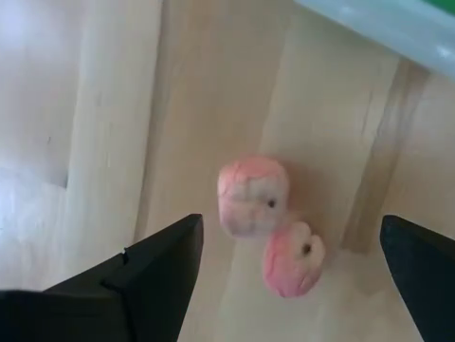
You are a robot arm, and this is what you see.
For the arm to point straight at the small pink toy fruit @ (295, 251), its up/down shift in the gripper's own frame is 0.7 inches down.
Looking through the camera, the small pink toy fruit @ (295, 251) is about 5.0 inches away.
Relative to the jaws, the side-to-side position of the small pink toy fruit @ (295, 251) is 0.1 inches to the right.
